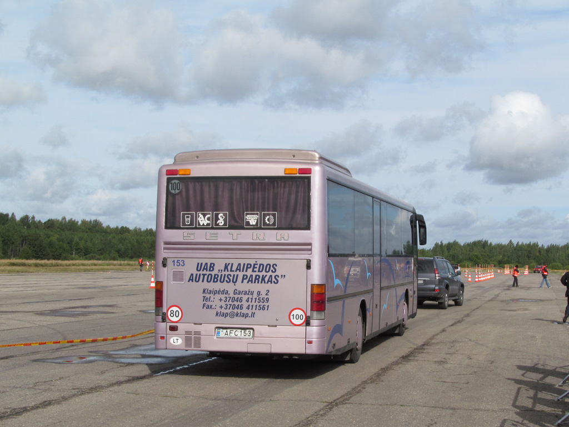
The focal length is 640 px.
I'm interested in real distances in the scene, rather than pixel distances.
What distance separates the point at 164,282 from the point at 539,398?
529cm

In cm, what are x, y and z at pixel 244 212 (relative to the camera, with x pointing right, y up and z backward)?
(-57, 1, -912)

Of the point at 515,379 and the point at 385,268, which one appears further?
the point at 385,268

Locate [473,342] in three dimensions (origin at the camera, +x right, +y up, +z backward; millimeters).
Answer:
(4150, -2821, -14031)

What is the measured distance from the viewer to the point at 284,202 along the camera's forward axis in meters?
9.01

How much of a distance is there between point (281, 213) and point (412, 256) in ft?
28.0

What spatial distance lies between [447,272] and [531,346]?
11937mm

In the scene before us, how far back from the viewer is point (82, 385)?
8492 mm

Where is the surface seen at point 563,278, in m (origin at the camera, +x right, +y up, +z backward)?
(7.22, -1.68, -16.58)

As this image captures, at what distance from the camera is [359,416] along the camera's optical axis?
6.89 meters

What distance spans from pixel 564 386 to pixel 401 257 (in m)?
6.42

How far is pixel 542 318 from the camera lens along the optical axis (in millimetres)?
20234

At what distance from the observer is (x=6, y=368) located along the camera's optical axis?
32.0 feet

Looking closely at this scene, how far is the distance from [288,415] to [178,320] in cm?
288

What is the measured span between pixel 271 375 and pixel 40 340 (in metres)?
6.02

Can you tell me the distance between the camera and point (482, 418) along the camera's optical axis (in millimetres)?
6914

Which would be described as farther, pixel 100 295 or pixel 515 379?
pixel 100 295

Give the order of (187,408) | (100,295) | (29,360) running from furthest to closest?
(100,295) → (29,360) → (187,408)

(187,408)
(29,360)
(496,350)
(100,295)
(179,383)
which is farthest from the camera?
(100,295)

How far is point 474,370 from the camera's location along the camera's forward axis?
10.2 meters

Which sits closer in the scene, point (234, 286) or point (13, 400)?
point (13, 400)

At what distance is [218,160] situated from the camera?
9.40 metres

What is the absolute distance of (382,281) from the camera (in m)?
12.9
